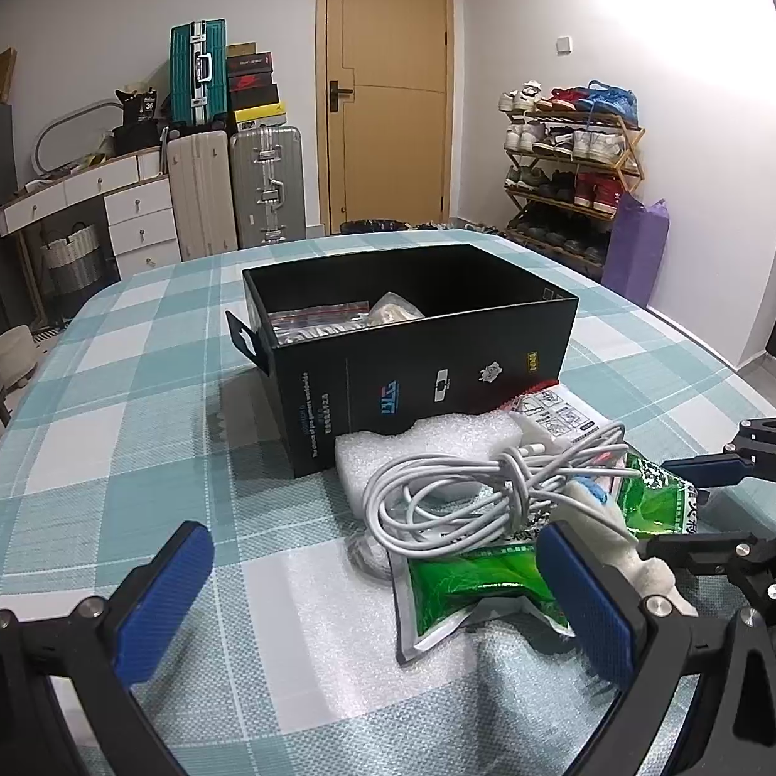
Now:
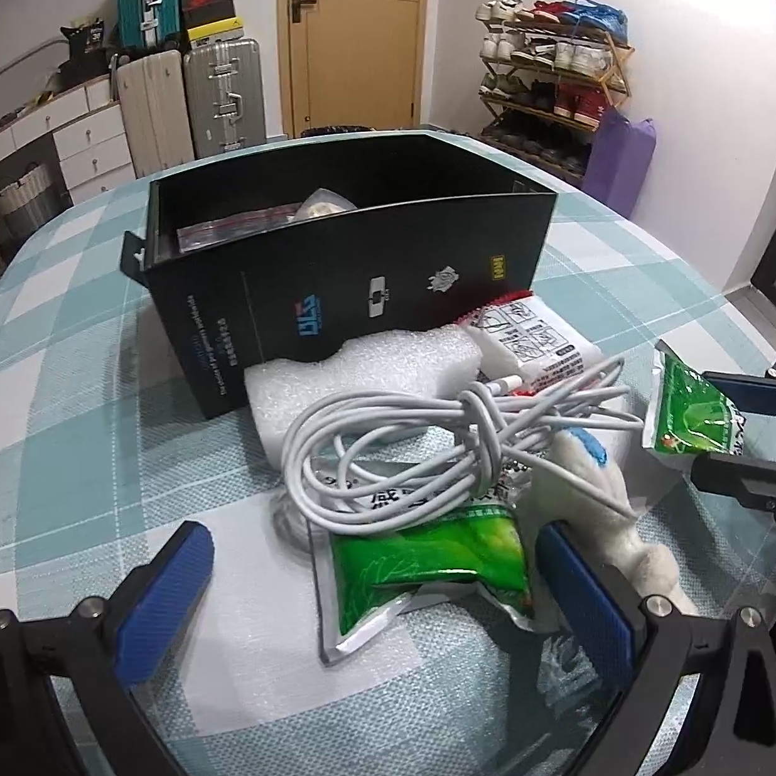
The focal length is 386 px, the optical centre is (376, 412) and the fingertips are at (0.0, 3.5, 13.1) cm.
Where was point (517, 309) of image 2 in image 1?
[547, 395]
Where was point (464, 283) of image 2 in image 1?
[506, 375]
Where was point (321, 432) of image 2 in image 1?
[394, 483]
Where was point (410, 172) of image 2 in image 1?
[456, 278]
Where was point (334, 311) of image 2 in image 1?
[408, 395]
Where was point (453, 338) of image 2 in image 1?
[499, 420]
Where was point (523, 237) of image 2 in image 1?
[552, 337]
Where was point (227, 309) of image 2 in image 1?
[330, 387]
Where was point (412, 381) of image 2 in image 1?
[469, 452]
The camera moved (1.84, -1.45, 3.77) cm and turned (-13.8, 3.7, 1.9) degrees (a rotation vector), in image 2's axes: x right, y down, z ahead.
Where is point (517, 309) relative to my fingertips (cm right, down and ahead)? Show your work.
Same point in image 1: (547, 395)
Lens distortion: too large to triangulate
Estimated depth: about 16.6 cm
Right of the camera: about 6.5 cm
Down from the camera: about -4.8 cm
Offset = (right, down, depth) - fingertips = (6.5, -4.8, 16.6) - (0.0, 3.5, 13.1) = (6.5, -8.3, 3.5) cm
Between the fingers? no
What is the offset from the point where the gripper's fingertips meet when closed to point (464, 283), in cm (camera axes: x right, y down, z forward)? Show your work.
Same point in image 1: (506, 375)
Lens distortion: small
Corrected for the turn = (506, 375) rotated by (13.8, -3.7, -1.9) degrees = (482, 275)
Parallax in x = 482 - 464 = 18 px
Pixels from centre = 482 - 376 = 106 px
Depth = (focal length * move right - pixels from centre * move ahead) / parallax = (386 * 1.84 - 106 * 3.77) / 18 = (710.24 - 399.62) / 18 = 310.62 / 18 = 17.3 cm
Right of the camera: about 4.2 cm
Down from the camera: about -6.1 cm
Offset = (right, down, depth) - fingertips = (4.2, -6.1, 17.3) - (0.0, 3.5, 13.1) = (4.2, -9.6, 4.2) cm
Between the fingers? no
